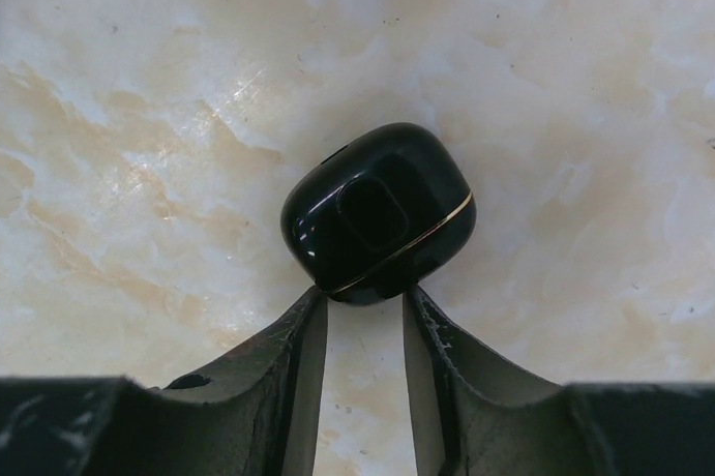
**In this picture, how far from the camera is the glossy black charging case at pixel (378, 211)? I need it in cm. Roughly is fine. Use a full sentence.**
The camera sees the glossy black charging case at pixel (378, 211) at a depth of 12 centimetres.

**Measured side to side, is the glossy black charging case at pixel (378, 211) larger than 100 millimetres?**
no

